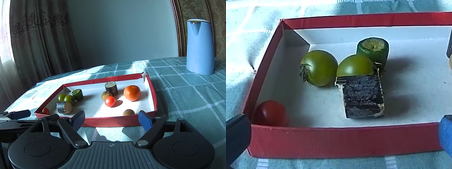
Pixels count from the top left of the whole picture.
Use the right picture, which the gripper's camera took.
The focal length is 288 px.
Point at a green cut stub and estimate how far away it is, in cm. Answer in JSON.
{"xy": [372, 50], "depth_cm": 26.8}
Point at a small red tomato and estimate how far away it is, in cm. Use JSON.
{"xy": [272, 112], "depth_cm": 20.4}
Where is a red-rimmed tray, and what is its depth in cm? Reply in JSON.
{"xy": [345, 143], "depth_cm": 17.8}
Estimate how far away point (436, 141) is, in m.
0.183
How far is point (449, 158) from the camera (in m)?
0.186
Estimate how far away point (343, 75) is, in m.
0.246
